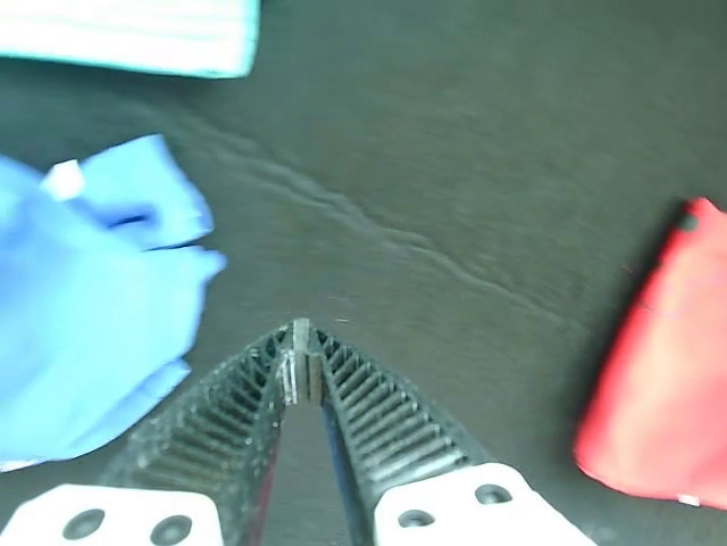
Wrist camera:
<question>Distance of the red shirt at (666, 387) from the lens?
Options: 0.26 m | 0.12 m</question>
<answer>0.26 m</answer>
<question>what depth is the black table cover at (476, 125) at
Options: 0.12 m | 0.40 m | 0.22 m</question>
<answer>0.22 m</answer>
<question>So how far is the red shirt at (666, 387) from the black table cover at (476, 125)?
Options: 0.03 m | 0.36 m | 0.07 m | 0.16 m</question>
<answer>0.16 m</answer>
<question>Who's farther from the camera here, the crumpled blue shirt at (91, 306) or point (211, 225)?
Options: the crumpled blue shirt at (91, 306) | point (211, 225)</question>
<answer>point (211, 225)</answer>
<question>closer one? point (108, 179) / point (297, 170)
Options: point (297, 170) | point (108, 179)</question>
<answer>point (108, 179)</answer>
